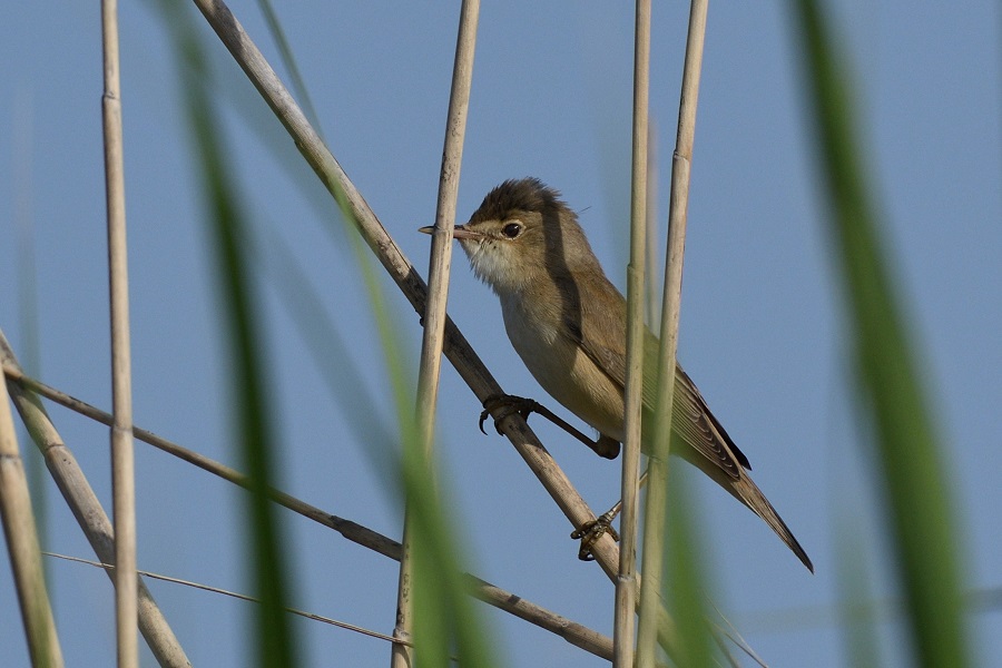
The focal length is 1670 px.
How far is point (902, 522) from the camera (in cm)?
20.5
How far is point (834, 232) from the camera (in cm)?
20.9
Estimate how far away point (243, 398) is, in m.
0.212
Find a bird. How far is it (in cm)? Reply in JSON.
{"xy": [591, 334], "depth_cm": 40.9}
